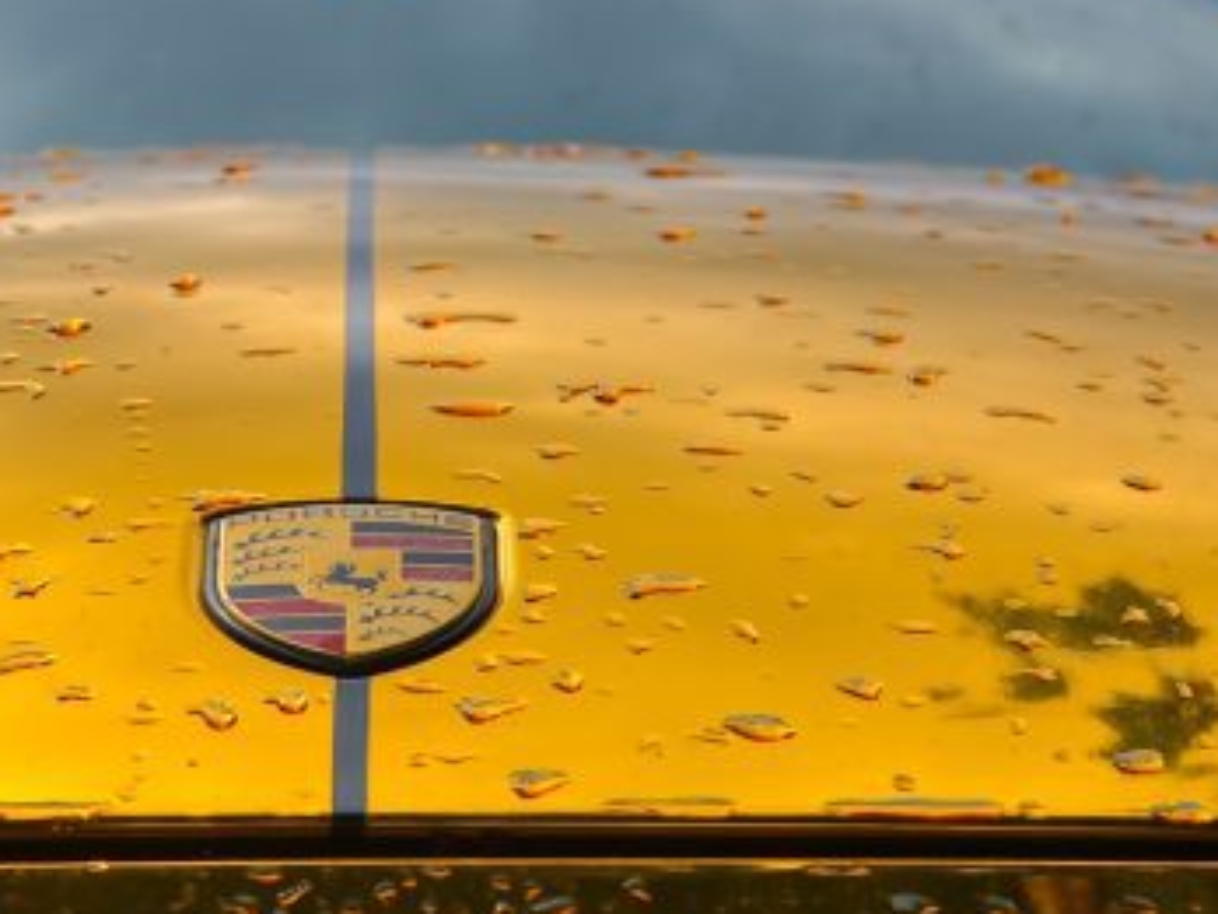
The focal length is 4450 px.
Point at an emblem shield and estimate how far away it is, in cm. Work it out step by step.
Pixel: (351, 583)
Endpoints: (204, 586), (495, 579)
Span in pixels = sqrt((495 - 204)^2 + (586 - 579)^2) = 291 px
Actual span ≈ 5.0 cm
Depth = focal length * actual span / span in pixels = 4450 * 5.0 / 291 = 76.5 cm
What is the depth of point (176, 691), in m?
0.750
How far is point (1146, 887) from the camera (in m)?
0.727
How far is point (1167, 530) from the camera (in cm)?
79.8
